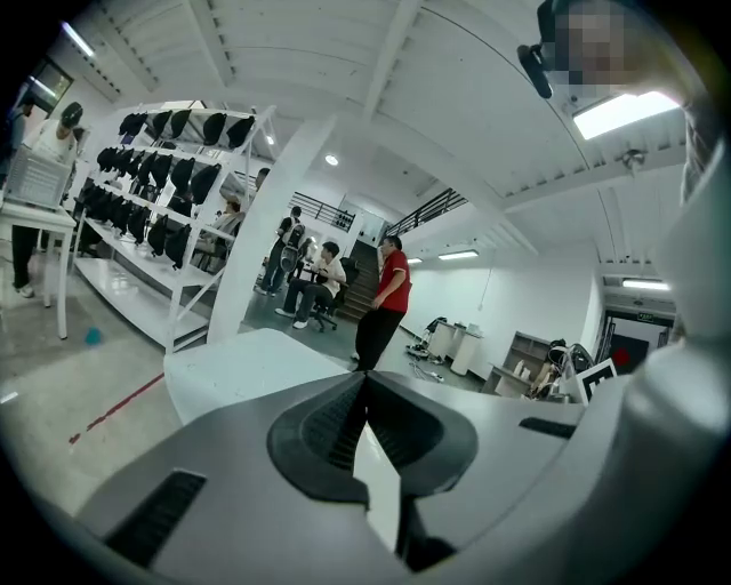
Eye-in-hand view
Q: Find the distance between the point at <265, 205> and the camera. Use metres.
A: 1.28
Q: How far is the point at <458, 245> from me, looking through this camera, in metres?
A: 3.79
Q: Estimate how far the point at <479, 178> lies from the point at <458, 245> in the physical scene. Use metres.
A: 2.21
Q: What's the depth to the point at <479, 178>, in metres?
A: 1.75
Q: For the log: distance between the point at <265, 205> and the point at <456, 218>, in metres?
A: 3.03
Q: Which one is farther, camera-wise: the point at <456, 218> or the point at <282, 159>?
A: point at <456, 218>
Q: The point at <436, 366> vs the point at <419, 368>, which is nearer the lens?
A: point at <419, 368>
